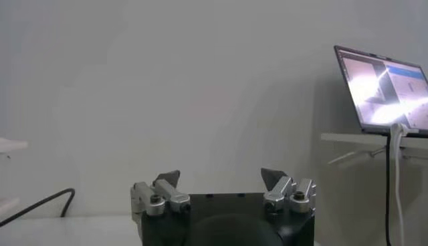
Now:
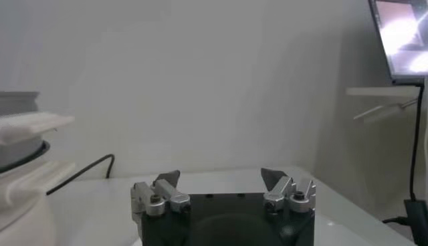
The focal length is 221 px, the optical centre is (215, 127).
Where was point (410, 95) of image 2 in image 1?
[379, 143]
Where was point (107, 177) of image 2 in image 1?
[62, 216]
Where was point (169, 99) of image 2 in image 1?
[144, 132]
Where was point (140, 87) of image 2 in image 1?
[114, 118]
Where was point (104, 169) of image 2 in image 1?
[60, 206]
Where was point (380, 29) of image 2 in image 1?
[348, 81]
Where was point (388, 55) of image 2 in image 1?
[356, 106]
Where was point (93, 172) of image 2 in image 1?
[46, 209]
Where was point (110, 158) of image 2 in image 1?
[69, 193]
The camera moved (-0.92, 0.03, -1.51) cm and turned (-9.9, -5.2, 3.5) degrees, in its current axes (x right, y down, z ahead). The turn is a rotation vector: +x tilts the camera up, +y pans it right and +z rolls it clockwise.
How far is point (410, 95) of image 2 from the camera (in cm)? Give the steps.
Same point in image 1: (379, 143)
Lens distortion: small
Corrected for the turn = (379, 143) rotated by (9.9, 5.2, -3.5) degrees = (413, 93)
Shift in x = 413 - 410 = 3 px, too small to triangulate
Estimated depth ≈ 41.0 cm
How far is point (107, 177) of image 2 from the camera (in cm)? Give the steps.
Same point in image 1: (62, 216)
Lens distortion: small
Corrected for the turn = (62, 216) rotated by (9.9, 5.2, -3.5) degrees = (101, 178)
Shift in x = 101 - 107 = -6 px, too small to triangulate
Estimated depth ≈ 55.3 cm
